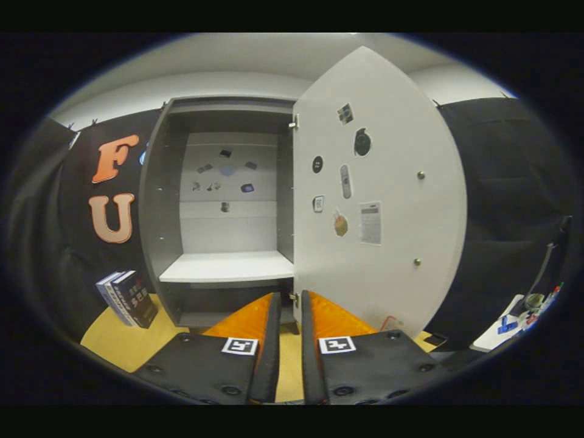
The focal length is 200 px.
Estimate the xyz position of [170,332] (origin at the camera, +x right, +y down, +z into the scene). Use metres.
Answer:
(-0.443, 0.466, 0.505)

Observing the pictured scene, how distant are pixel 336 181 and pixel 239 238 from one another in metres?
0.509

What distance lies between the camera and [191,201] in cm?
64.9

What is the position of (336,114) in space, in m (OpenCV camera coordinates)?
(0.071, -0.192, 0.272)

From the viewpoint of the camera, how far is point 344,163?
26.8cm

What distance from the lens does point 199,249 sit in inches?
26.11

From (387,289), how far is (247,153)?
0.690m

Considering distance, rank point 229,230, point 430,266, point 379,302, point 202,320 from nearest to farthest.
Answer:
point 430,266 → point 379,302 → point 202,320 → point 229,230

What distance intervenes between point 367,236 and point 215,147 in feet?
2.186

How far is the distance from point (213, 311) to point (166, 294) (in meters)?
0.219

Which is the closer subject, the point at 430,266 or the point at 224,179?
the point at 430,266

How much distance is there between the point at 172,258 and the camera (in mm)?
522

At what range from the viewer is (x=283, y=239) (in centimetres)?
66.2

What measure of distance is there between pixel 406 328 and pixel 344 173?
0.784 ft

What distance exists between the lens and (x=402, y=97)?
14.7 cm

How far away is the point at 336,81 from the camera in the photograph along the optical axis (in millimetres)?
256

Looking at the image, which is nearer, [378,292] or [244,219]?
[378,292]

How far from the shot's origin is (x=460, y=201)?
0.111 metres

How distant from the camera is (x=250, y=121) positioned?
1.891 feet

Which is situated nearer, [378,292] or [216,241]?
[378,292]

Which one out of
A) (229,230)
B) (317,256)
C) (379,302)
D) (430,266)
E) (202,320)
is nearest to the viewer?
(430,266)

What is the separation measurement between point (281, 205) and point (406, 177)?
538mm

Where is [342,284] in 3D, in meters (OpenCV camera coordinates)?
(0.076, 0.111, 0.276)
